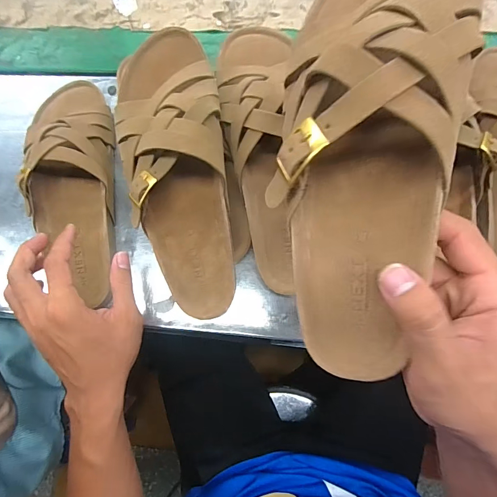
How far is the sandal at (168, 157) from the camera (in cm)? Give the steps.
Edges: (161, 30), (193, 318)
Real span ~ 27.7 cm
Apparent span = sqrt((193 - 161)**2 + (318 - 30)**2) = 290 px
Focal length ~ 350 px
Distance from the camera = focal length * real span / apparent span = 350 * 27.7 / 290 = 33.4 cm
